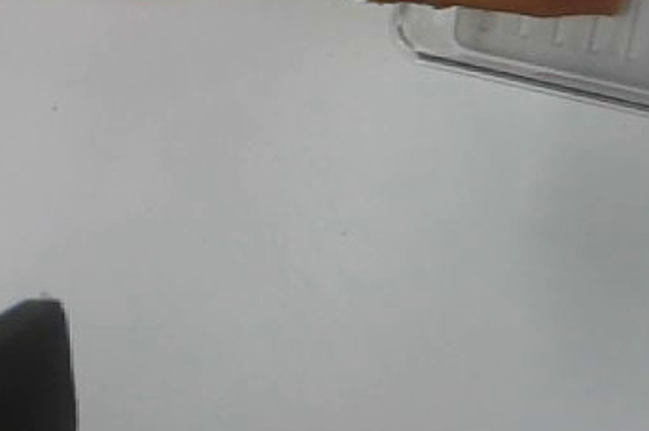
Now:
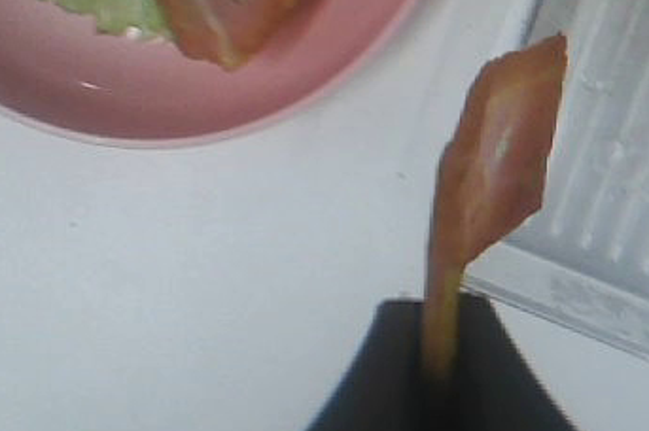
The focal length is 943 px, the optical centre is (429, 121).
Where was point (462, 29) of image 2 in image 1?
out of view
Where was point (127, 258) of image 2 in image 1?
[115, 140]
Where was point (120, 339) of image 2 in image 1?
[117, 229]
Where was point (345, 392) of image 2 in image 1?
on the gripper
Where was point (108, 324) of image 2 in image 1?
[104, 214]
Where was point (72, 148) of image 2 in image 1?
[51, 34]
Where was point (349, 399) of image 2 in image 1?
on the gripper
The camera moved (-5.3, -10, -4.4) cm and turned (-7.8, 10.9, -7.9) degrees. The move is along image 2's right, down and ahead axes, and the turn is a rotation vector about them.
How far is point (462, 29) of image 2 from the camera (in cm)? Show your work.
Same point in image 1: out of view, so can't triangulate
Depth ≈ 32.0 cm
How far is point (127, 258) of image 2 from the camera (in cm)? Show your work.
Same point in image 1: (115, 140)
Lens distortion: small
Without the rotation = (115, 140) rotated by (7.8, -10.9, 7.9) degrees = (-95, -54)
Disparity in y = -54 - 258 = -312 px
Pixels from centre = -54 - 121 = -175 px
Depth = (focal length × move down - pixels from centre × move ahead) / disparity = (943 × (-10) - (-175) × (-4.4)) / (-312) = (-9430 - 770) / (-312) = -10200 / (-312) = 32.7 cm
